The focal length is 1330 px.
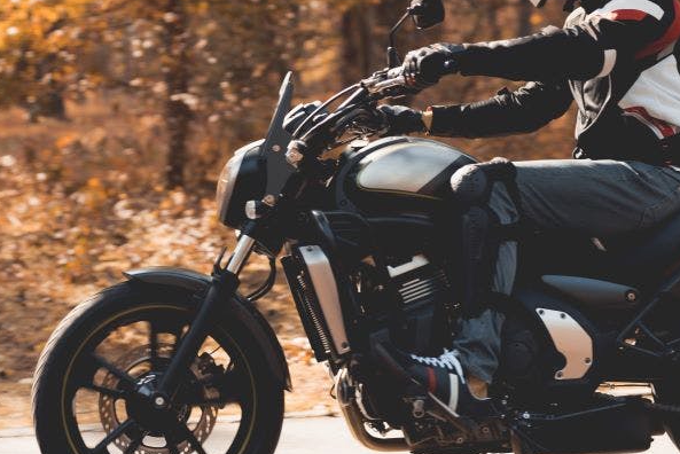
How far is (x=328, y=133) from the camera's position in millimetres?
4330

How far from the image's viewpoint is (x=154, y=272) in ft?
14.3

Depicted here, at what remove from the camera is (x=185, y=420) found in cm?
443

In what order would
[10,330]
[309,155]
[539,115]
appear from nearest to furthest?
1. [309,155]
2. [539,115]
3. [10,330]

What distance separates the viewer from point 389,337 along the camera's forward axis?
4350 mm

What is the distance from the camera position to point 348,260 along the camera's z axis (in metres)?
4.35

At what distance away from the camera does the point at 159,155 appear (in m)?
11.9

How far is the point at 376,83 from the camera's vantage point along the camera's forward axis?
14.1 ft

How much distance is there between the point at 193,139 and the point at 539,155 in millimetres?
3777

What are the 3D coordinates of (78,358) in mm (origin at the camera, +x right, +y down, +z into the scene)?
(-848, 425, 4328)

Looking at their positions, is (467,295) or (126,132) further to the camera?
(126,132)

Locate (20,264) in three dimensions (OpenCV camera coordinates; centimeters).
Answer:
(-243, 28, 1008)

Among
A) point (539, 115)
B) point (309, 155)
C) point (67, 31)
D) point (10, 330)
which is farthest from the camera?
point (67, 31)

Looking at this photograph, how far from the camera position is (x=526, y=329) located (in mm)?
4456

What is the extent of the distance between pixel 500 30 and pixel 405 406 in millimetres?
12983

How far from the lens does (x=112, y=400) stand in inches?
172

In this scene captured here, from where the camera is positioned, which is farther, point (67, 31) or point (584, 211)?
point (67, 31)

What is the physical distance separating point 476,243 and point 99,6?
7749mm

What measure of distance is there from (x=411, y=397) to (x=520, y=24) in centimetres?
1668

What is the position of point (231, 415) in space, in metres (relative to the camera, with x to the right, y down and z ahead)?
(-0.36, 0.63, 4.48)

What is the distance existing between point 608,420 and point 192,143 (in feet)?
25.0

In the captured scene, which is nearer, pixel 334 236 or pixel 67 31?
pixel 334 236

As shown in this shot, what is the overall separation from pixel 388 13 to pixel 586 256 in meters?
11.4
